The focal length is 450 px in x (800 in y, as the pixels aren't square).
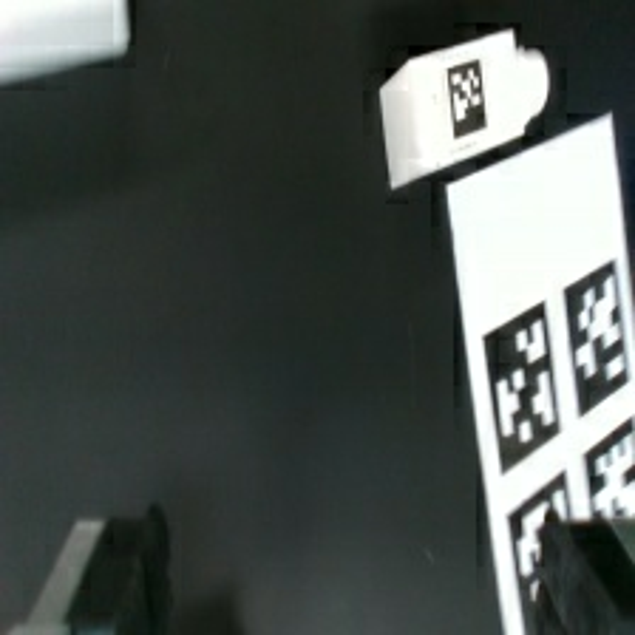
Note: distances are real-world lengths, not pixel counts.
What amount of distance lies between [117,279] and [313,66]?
0.360 feet

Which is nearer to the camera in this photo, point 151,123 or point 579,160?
point 151,123

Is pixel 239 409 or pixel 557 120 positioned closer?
pixel 239 409

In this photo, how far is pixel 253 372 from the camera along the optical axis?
0.712 feet

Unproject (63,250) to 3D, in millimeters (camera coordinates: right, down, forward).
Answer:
(-109, -15, 190)

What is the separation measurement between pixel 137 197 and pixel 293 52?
0.084 meters

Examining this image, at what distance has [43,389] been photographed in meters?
0.187

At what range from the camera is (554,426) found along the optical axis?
27.8 cm

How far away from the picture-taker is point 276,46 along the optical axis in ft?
0.726

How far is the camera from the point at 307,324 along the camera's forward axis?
0.742 ft

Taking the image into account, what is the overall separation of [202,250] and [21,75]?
82 mm

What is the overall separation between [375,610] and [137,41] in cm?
19.6

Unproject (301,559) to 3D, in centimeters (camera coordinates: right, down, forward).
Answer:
(-1.0, 7.0, 22.5)

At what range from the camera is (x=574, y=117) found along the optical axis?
0.286m

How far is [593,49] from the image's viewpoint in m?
0.292

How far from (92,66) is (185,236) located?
0.182ft

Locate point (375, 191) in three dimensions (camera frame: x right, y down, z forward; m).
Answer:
(0.029, -0.036, 0.239)

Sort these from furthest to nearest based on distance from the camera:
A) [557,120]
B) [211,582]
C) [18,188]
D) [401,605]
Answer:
[557,120]
[401,605]
[211,582]
[18,188]

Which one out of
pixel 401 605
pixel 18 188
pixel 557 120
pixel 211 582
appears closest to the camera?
pixel 18 188

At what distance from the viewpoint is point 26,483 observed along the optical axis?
0.185 meters

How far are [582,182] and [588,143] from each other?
0.016 meters

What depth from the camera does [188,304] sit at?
0.207 metres

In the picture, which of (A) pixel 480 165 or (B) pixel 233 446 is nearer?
(B) pixel 233 446
